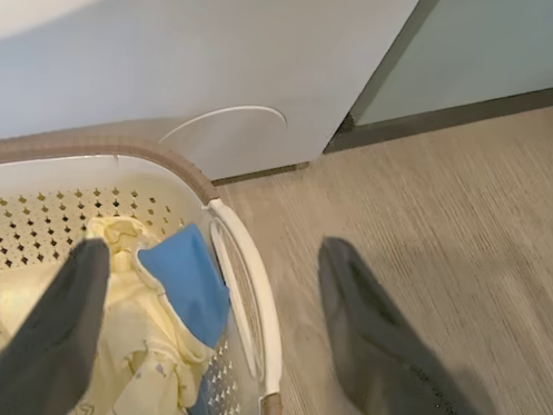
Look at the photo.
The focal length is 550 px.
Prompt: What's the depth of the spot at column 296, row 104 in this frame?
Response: Close to 39.5 centimetres.

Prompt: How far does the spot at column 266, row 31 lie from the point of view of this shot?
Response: The spot at column 266, row 31 sits about 30.4 centimetres away.

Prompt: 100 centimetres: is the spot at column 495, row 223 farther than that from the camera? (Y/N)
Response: N

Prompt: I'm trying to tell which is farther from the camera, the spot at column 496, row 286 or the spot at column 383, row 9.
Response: That would be the spot at column 496, row 286.

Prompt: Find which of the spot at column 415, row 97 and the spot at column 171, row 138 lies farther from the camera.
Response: the spot at column 415, row 97

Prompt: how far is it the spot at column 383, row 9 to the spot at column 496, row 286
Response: Best guess: 31.4 centimetres.

